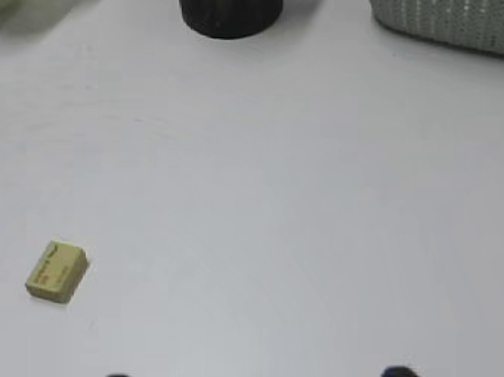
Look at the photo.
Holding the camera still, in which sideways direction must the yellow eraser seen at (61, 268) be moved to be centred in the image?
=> right
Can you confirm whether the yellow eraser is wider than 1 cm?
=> yep
